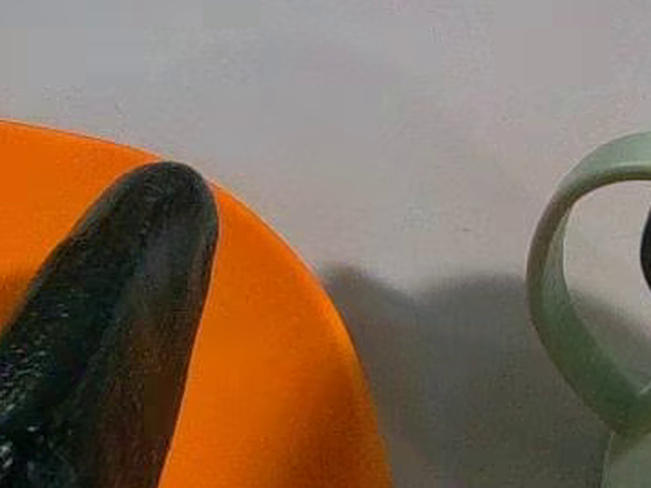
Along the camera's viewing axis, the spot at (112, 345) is 6.8 cm out.
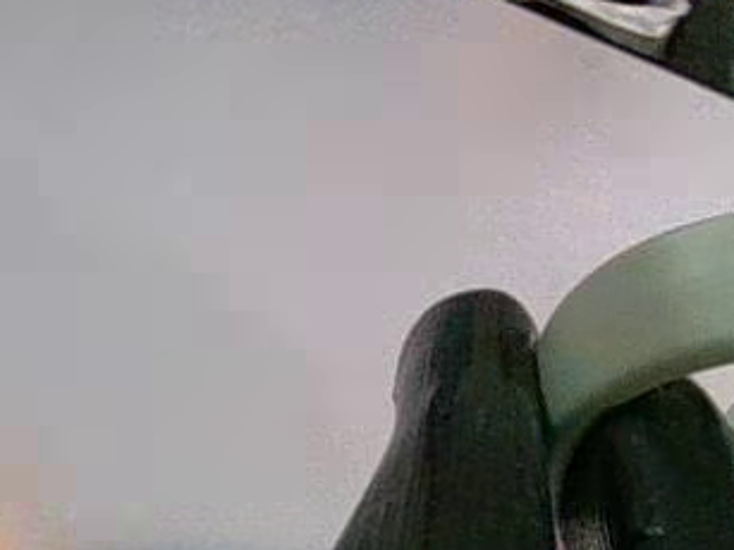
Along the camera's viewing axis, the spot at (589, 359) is 7.8 cm out.
